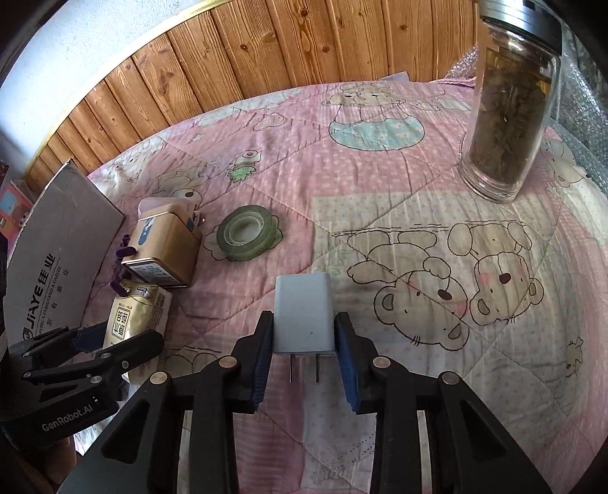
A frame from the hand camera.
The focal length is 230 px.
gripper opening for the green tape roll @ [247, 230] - 4.6 cm
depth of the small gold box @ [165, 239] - 14.4 cm
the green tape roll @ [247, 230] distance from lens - 18.0 cm
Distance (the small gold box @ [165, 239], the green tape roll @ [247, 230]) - 6.5 cm
